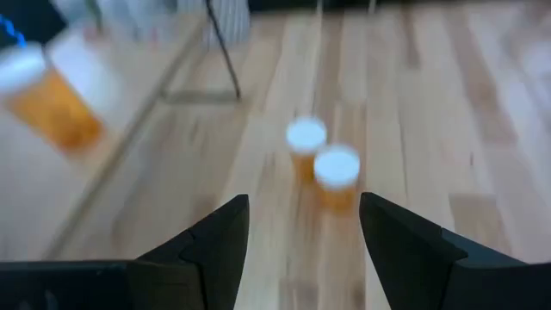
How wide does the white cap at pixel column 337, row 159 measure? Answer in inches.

1.7 in

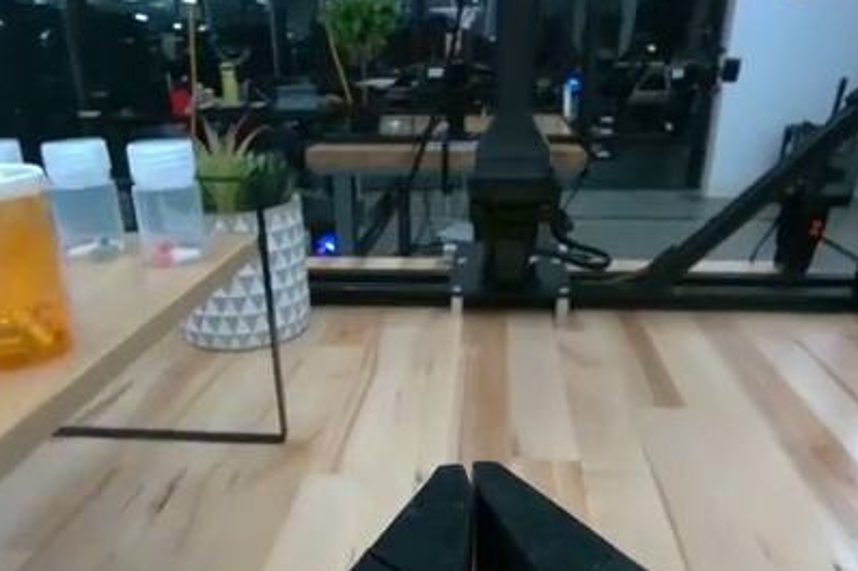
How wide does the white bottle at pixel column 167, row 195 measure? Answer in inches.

1.3 in

